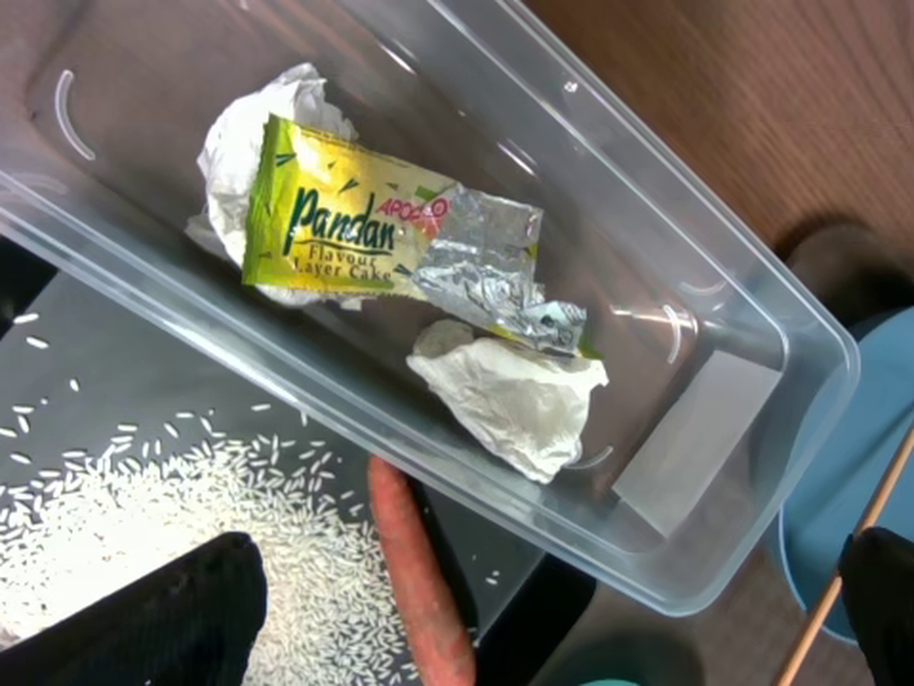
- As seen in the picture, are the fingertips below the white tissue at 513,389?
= Yes
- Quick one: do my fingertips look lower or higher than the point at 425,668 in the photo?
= Higher
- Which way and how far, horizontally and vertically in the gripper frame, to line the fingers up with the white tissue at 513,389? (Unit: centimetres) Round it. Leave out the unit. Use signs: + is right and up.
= [-1, -6]
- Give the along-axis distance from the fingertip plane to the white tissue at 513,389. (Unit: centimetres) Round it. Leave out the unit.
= 16
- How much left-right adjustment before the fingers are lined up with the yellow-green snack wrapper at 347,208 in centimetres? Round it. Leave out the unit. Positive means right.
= -7
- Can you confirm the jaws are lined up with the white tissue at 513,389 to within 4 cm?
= No
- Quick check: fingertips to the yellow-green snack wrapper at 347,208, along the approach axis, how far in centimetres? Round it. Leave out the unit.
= 15
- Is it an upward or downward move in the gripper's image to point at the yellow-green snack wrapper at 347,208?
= up
